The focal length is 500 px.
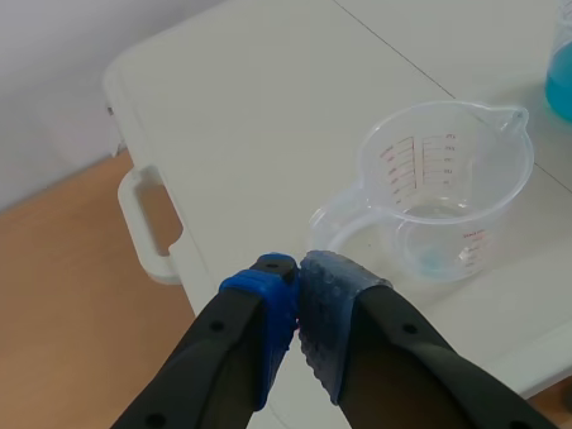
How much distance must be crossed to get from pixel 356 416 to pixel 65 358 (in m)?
0.60

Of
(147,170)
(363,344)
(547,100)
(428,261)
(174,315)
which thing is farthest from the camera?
(174,315)

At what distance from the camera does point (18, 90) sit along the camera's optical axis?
0.70m

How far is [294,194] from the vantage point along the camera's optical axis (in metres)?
0.40

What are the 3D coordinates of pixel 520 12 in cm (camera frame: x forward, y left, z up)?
(49.0, -21.6, 18.6)

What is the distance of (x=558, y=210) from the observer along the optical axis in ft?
1.14

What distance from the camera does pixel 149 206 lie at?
17.83 inches

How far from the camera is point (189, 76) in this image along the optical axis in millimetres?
535

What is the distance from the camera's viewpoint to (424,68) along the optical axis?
46.7 centimetres

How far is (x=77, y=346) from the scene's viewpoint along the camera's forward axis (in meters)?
0.60

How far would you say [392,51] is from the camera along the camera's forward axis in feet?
1.61

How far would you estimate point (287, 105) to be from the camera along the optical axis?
1.555ft

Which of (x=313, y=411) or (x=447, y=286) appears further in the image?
(x=447, y=286)

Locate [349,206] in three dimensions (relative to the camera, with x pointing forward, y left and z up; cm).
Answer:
(29.0, -3.6, 0.4)

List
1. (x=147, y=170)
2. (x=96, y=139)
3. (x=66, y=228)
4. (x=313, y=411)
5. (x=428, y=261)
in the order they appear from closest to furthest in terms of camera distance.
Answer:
(x=313, y=411) → (x=428, y=261) → (x=147, y=170) → (x=66, y=228) → (x=96, y=139)

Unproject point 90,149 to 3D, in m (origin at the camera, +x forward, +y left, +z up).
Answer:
(0.815, 0.324, 0.107)

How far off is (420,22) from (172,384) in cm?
51.5

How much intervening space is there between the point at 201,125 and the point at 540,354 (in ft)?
1.12

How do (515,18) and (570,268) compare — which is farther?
(515,18)

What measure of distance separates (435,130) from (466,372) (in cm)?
27.4

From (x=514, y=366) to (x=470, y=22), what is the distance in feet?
1.12

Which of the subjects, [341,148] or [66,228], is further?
[66,228]

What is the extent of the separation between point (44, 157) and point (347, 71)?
536 mm
